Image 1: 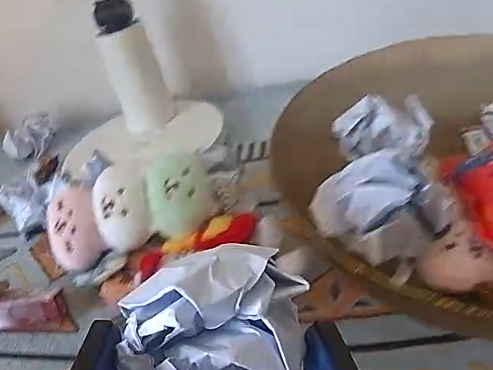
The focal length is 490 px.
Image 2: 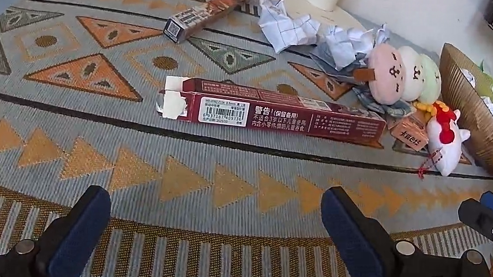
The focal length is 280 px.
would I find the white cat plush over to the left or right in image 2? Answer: right
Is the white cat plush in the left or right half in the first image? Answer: left
